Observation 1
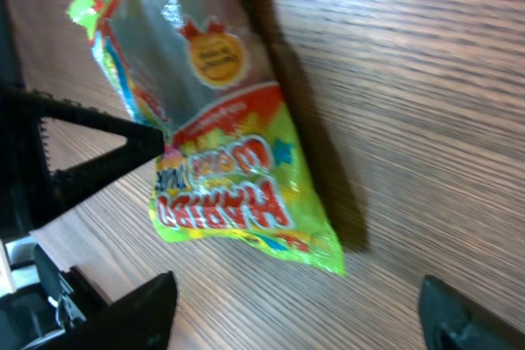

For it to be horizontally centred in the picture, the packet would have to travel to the right.
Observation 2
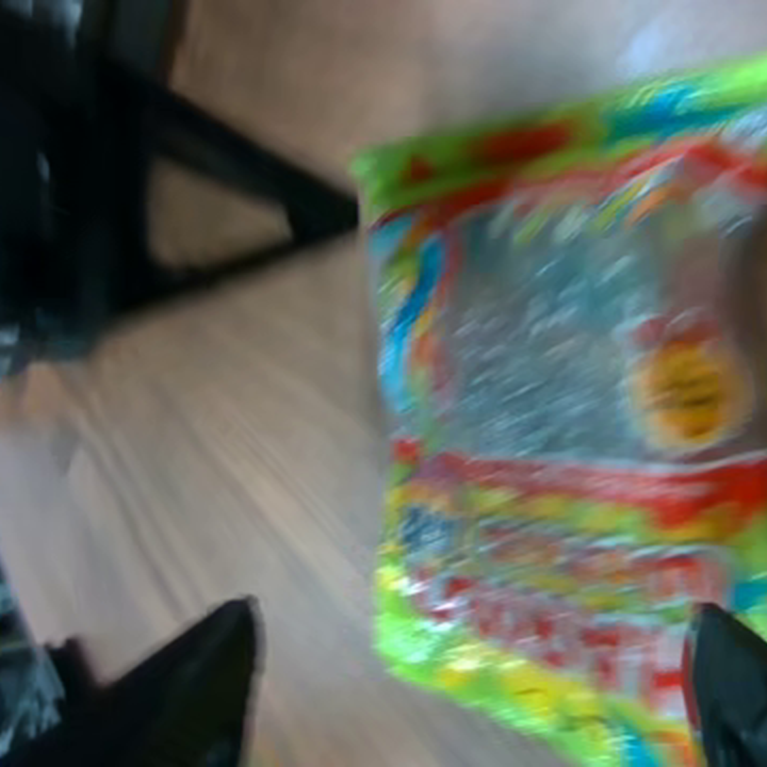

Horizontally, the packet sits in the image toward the right.
